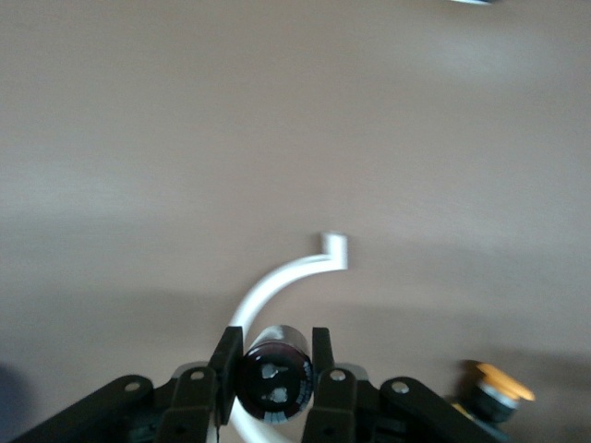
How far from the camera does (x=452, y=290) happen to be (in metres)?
0.29

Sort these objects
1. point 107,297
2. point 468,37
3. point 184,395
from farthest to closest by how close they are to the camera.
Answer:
point 468,37
point 107,297
point 184,395

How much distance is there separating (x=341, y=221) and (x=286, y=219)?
43 mm

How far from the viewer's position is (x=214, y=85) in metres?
0.28

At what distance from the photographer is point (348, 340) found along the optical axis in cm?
28.1

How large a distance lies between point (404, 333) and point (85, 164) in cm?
28.1

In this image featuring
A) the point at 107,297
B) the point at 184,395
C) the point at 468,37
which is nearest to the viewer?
the point at 184,395

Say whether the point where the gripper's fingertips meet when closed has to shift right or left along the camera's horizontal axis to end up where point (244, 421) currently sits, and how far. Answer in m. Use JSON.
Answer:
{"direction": "left", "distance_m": 0.028}

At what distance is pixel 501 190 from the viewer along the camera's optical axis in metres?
0.29

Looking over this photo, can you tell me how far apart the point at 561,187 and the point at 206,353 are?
1.051 ft

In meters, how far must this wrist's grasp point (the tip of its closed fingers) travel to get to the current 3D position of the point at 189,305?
0.13

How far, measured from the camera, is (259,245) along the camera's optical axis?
0.912 feet

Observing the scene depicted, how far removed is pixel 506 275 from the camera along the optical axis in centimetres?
29.2

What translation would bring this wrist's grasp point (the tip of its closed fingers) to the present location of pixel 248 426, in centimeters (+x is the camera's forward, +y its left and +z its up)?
(9.0, 2.5, -8.2)

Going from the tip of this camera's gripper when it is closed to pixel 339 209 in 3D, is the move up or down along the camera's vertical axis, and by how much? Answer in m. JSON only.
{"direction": "up", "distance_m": 0.074}

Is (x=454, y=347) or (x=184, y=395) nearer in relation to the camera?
(x=184, y=395)

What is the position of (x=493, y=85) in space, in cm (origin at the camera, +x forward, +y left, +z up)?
(29.5, -16.2, 11.7)

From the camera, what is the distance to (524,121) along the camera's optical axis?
29.6cm

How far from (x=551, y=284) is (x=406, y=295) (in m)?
0.12

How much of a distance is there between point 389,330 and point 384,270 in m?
0.05

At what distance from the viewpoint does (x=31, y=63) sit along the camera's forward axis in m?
0.27

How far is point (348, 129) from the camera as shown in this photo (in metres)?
0.28

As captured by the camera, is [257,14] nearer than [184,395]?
No

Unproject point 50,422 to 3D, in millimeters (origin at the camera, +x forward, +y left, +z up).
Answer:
(94, 65, -52)

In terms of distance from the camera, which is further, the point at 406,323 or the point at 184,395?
the point at 406,323

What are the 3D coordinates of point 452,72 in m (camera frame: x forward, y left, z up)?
(0.293, -0.127, 0.126)

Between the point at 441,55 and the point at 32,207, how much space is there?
1.127 feet
